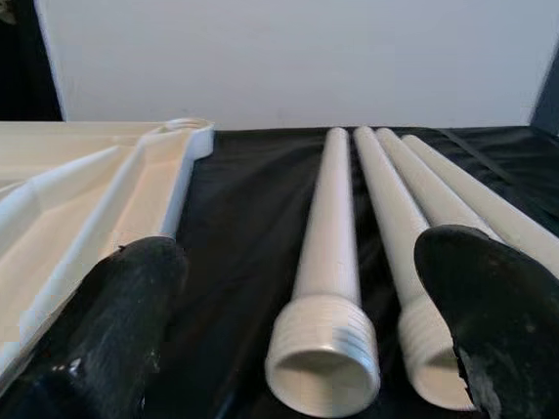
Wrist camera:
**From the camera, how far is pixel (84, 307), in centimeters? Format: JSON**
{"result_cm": 6.2}

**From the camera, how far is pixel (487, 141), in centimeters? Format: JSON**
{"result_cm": 58.3}

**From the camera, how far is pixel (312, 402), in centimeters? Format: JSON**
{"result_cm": 16.3}

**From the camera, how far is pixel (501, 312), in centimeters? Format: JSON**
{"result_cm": 7.1}

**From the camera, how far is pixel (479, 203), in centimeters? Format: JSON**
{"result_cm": 32.5}

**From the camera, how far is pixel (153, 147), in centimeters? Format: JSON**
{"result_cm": 41.7}

